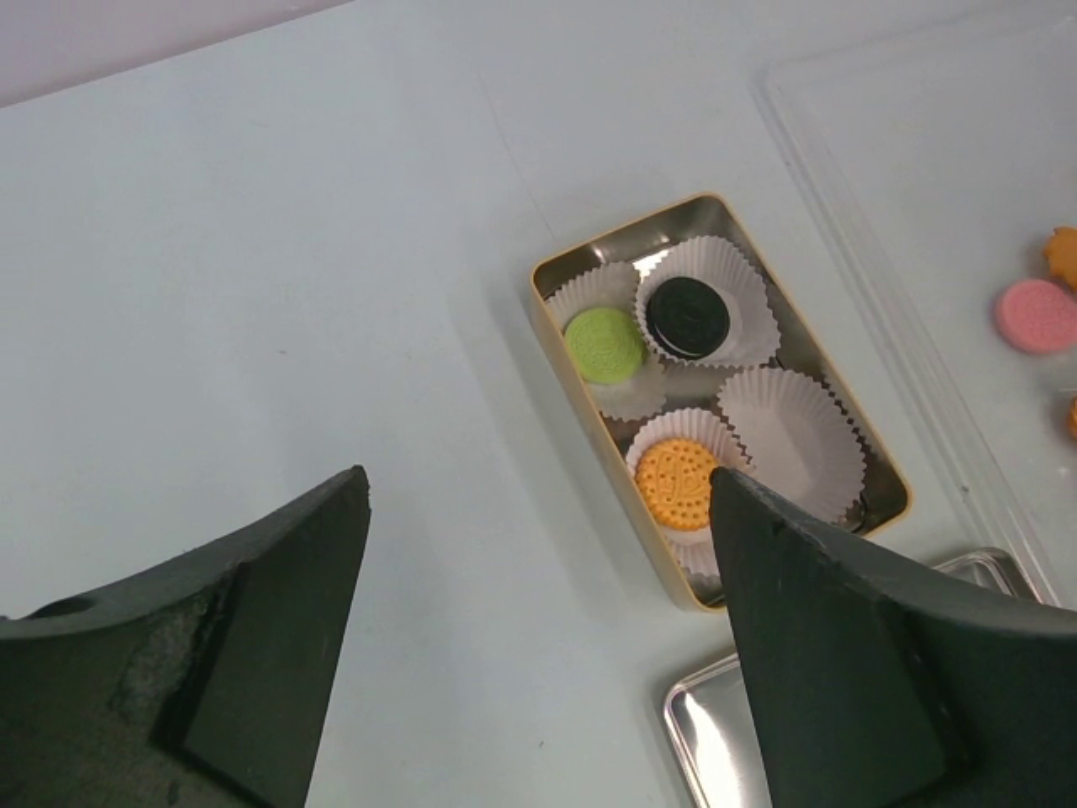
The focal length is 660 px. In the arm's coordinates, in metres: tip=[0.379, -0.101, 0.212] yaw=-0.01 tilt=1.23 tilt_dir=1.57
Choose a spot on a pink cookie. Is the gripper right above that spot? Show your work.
Pink cookie: at (1034, 310)
Going straight down, the gripper lands at: (552, 575)
Gap right in the picture: about 0.273 m
Gap up in the picture: about 0.142 m
Picture right, in the arm's axes = (cos(yaw), sin(yaw)) = (cos(-0.01), sin(-0.01)) = (1.000, -0.010)
Picture up, in the arm's axes = (-sin(yaw), cos(yaw)) = (0.010, 1.000)
Move = gap right * picture right + gap up * picture up = 0.273 * (1.000, -0.010) + 0.142 * (0.010, 1.000) = (0.274, 0.139) m
Target = tip + move = (0.379, -0.101) + (0.274, 0.139) = (0.653, 0.038) m
Distance to move = sqrt(0.274^2 + 0.139^2) = 0.307 m
Lined up (within 0.02 m)? 0.307 >= 0.02, so no
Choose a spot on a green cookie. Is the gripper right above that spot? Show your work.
Green cookie: at (603, 340)
Going straight down, the gripper lands at: (552, 575)
Gap right in the picture: about 0.029 m
Gap up in the picture: about 0.123 m
Picture right, in the arm's axes = (cos(yaw), sin(yaw)) = (cos(-0.01), sin(-0.01)) = (1.000, -0.010)
Picture up, in the arm's axes = (-sin(yaw), cos(yaw)) = (0.010, 1.000)
Move = gap right * picture right + gap up * picture up = 0.029 * (1.000, -0.010) + 0.123 * (0.010, 1.000) = (0.030, 0.123) m
Target = tip + move = (0.379, -0.101) + (0.030, 0.123) = (0.409, 0.022) m
Distance to move = sqrt(0.030^2 + 0.123^2) = 0.127 m
Lined up (within 0.02 m)? 0.127 >= 0.02, so no
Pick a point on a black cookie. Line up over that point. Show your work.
Black cookie: at (685, 310)
Going straight down, the gripper lands at: (552, 575)
Gap right in the picture: about 0.073 m
Gap up in the picture: about 0.137 m
Picture right, in the arm's axes = (cos(yaw), sin(yaw)) = (cos(-0.01), sin(-0.01)) = (1.000, -0.010)
Picture up, in the arm's axes = (-sin(yaw), cos(yaw)) = (0.010, 1.000)
Move = gap right * picture right + gap up * picture up = 0.073 * (1.000, -0.010) + 0.137 * (0.010, 1.000) = (0.074, 0.136) m
Target = tip + move = (0.379, -0.101) + (0.074, 0.136) = (0.453, 0.035) m
Distance to move = sqrt(0.074^2 + 0.136^2) = 0.155 m
Lined up to begin with (within 0.02 m)? 0.155 >= 0.02, so no
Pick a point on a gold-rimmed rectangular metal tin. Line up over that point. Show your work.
Gold-rimmed rectangular metal tin: at (704, 214)
Going straight down, the gripper lands at: (552, 575)
Gap right in the picture: about 0.083 m
Gap up in the picture: about 0.184 m
Picture right, in the arm's axes = (cos(yaw), sin(yaw)) = (cos(-0.01), sin(-0.01)) = (1.000, -0.010)
Picture up, in the arm's axes = (-sin(yaw), cos(yaw)) = (0.010, 1.000)
Move = gap right * picture right + gap up * picture up = 0.083 * (1.000, -0.010) + 0.184 * (0.010, 1.000) = (0.085, 0.183) m
Target = tip + move = (0.379, -0.101) + (0.085, 0.183) = (0.464, 0.082) m
Distance to move = sqrt(0.085^2 + 0.183^2) = 0.202 m
Lined up to begin with (within 0.02 m)? 0.202 >= 0.02, so no
